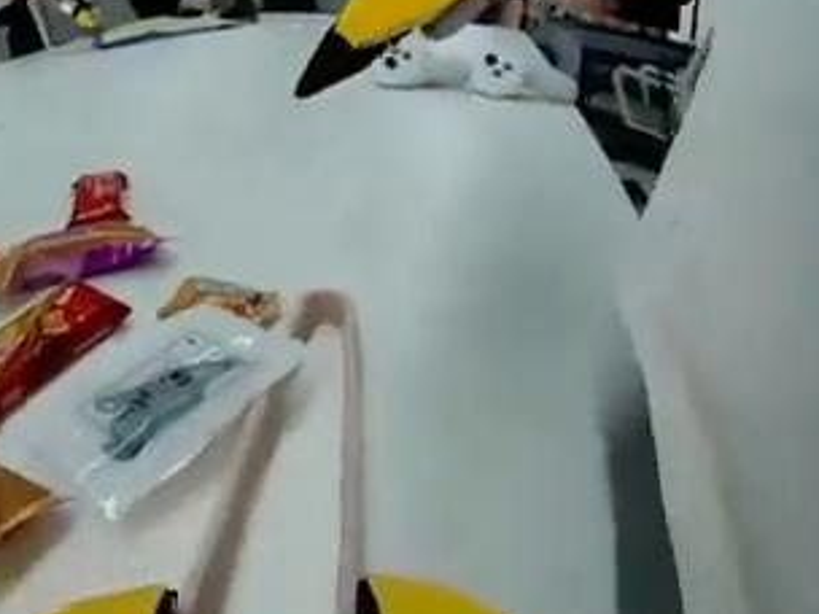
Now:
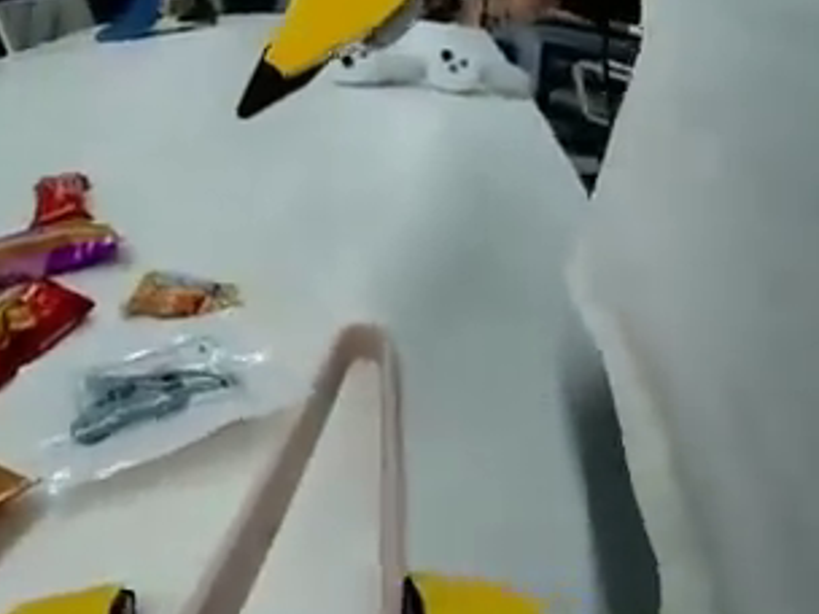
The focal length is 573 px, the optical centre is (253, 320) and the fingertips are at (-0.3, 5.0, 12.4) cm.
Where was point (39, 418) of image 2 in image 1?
[70, 429]
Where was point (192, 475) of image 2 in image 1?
[221, 490]
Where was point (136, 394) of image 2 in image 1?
[171, 406]
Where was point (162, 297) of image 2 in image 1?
[202, 304]
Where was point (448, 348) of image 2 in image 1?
[486, 358]
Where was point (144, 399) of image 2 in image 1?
[179, 412]
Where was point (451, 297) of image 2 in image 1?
[490, 308]
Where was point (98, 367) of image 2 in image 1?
[134, 376]
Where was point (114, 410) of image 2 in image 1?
[147, 423]
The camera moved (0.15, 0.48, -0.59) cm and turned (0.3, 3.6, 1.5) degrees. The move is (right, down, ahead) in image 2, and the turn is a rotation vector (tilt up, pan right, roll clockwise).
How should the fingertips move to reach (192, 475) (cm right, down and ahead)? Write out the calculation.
Same point in image 1: (221, 490)
Lens distortion: too large to triangulate
Depth ~ 15.2 cm
Right of the camera = (x - centre x) * depth / focal length = (192 - 253) * 15.2 / 573 = -1.6 cm
Down from the camera = (y - centre y) * depth / focal length = (475 - 320) * 15.2 / 573 = 4.1 cm
From the fingertips = (right, down, depth) - fingertips = (-1.6, 4.1, 15.2) - (-0.3, 5.0, 12.4) = (-1.3, -0.9, 2.8) cm
Would closing now pinch that exact spot? no
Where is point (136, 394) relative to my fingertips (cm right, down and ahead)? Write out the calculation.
Same point in image 1: (171, 406)
Lens distortion: small
Without the rotation = (171, 406) rotated by (-0.3, -3.6, -1.5) degrees = (136, 413)
Parallax in y = 413 - 394 = 19 px
Pixels from centre = 413 - 320 = 93 px
Depth = (focal length * move down - pixels from centre * move ahead) / parallax = (573 * 0.48 - 93 * (-0.59)) / 19 = (275.04 - (-54.87)) / 19 = 329.91 / 19 = 17.4 cm
Right of the camera = (x - centre x) * depth / focal length = (136 - 253) * 17.4 / 573 = -3.6 cm
Down from the camera = (y - centre y) * depth / focal length = (394 - 320) * 17.4 / 573 = 2.2 cm
From the fingertips = (right, down, depth) - fingertips = (-3.6, 2.2, 17.4) - (-0.3, 5.0, 12.4) = (-3.3, -2.8, 5.0) cm
Would closing now pinch that exact spot? no
